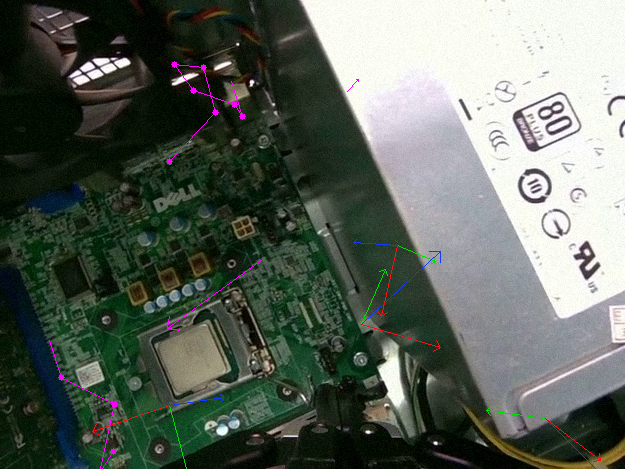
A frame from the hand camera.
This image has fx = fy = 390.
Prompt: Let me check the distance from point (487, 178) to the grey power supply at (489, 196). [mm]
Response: ~4 millimeters

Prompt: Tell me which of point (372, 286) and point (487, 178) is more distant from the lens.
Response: point (372, 286)

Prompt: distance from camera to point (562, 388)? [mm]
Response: ~72 millimeters

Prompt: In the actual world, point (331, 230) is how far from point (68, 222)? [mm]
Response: ~147 millimeters

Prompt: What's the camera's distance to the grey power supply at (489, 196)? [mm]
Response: ~74 millimeters

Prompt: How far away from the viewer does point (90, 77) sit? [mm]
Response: ~161 millimeters

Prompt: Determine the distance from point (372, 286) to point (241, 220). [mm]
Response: ~81 millimeters

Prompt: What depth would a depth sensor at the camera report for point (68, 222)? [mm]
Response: ~214 millimeters

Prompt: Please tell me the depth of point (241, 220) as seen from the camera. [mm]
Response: ~203 millimeters

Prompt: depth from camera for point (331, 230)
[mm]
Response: ~222 millimeters

